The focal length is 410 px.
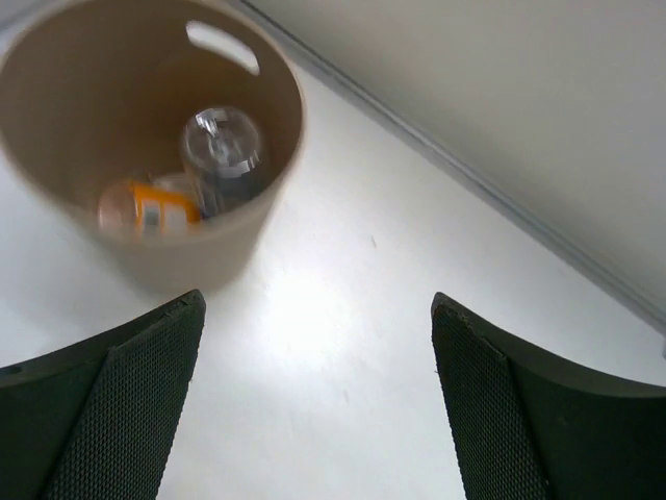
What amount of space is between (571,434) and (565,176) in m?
0.599

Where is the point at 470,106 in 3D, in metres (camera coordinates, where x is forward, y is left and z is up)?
(0.563, -0.191, 0.207)

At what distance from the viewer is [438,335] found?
0.137m

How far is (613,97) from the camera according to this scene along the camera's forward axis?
1.492ft

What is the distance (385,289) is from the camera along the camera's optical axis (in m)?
0.536

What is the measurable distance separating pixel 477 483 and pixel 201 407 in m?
0.395

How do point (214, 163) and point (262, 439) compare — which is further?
point (262, 439)

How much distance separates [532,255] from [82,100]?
1.952ft

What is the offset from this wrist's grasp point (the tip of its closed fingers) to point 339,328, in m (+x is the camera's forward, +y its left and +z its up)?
(0.355, -0.014, -0.073)

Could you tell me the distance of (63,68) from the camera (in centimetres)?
29.7

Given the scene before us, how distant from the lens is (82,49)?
0.994 ft

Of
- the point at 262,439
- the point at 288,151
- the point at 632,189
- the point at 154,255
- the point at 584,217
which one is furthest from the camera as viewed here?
the point at 584,217

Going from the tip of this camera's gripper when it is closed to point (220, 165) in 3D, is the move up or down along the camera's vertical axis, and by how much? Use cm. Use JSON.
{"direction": "up", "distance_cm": 8.7}

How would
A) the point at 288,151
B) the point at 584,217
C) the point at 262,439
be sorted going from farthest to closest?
the point at 584,217 > the point at 262,439 > the point at 288,151

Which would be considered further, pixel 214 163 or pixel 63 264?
pixel 63 264

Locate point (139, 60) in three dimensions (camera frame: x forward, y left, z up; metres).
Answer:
(0.338, 0.162, 0.164)

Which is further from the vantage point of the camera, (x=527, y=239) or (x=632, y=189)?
(x=527, y=239)

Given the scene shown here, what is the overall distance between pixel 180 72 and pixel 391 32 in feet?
1.015

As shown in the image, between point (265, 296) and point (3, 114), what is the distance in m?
0.305

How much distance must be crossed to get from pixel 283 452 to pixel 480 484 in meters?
0.391

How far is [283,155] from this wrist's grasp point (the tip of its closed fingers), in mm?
226

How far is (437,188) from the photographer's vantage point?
0.608 meters

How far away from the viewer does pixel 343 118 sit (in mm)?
603

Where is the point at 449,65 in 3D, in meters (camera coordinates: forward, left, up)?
(0.532, -0.152, 0.251)

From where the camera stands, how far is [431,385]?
20.11 inches

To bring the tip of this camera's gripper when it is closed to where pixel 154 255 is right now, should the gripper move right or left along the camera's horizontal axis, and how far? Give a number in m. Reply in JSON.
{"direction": "left", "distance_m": 0.128}

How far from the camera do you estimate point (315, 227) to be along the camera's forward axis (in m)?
0.537
